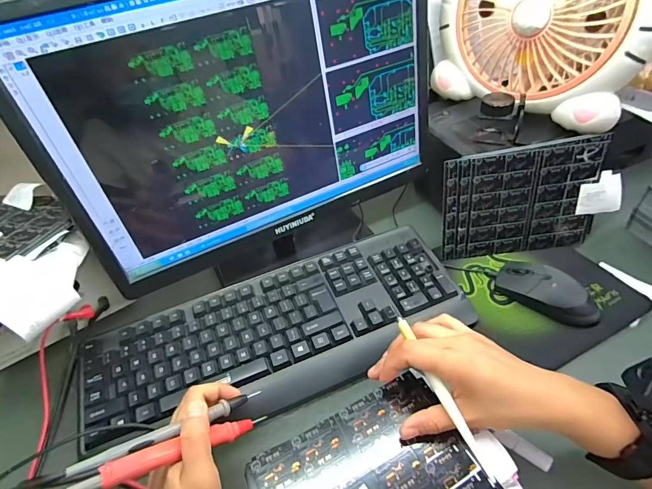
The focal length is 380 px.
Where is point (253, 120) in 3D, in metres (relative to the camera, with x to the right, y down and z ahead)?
(-0.079, -0.135, 0.416)

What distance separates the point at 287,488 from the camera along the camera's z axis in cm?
30.2

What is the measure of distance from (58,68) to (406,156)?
718 mm

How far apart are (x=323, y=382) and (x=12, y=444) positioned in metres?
0.346

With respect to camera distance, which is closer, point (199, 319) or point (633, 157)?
point (199, 319)

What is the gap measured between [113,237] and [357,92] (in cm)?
32.0

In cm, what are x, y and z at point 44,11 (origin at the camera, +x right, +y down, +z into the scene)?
(-22.2, -18.4, 30.2)

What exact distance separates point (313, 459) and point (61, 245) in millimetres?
331

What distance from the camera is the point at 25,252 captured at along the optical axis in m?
0.370

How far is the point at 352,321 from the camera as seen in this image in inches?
17.26

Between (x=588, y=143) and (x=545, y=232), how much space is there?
0.404 ft

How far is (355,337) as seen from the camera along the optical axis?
0.430 metres

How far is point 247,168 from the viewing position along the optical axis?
439 mm

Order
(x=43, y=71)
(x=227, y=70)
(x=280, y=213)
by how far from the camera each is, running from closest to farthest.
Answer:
(x=227, y=70) < (x=280, y=213) < (x=43, y=71)

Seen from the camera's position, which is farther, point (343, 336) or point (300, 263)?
point (300, 263)

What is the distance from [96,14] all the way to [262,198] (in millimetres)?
231

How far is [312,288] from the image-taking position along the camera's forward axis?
0.467m

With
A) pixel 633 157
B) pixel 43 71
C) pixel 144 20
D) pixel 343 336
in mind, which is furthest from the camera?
pixel 43 71

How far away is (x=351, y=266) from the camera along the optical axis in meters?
0.486

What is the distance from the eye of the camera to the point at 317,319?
44.1 cm

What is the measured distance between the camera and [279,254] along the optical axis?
575 millimetres

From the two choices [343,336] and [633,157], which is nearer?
[343,336]

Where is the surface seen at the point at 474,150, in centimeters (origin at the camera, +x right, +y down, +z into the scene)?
(19.6, -12.5, 50.6)
